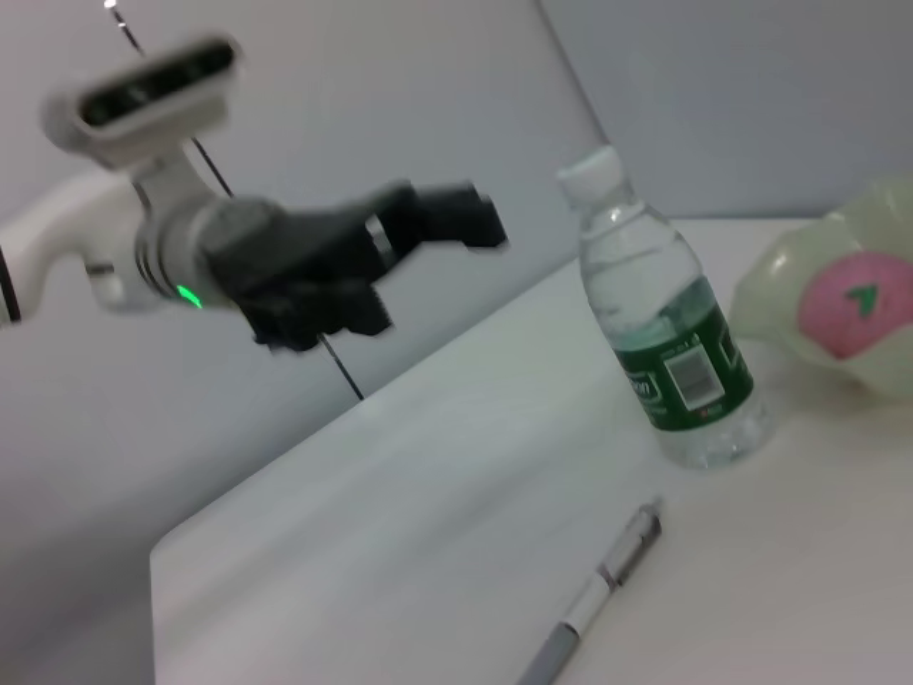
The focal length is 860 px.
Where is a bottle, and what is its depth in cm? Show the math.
Location: (668, 341)
Edges: (582, 160), (731, 458)
Size in the image = √((731 − 582)² + (458 − 160)²) = 333 px
Real size ≈ 17.4 cm
Depth = focal length × real size / size in the image = 860 × 17.4 / 333 = 44.9 cm
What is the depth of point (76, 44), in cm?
74.6
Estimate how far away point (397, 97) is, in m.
0.831
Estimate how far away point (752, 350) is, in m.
0.556
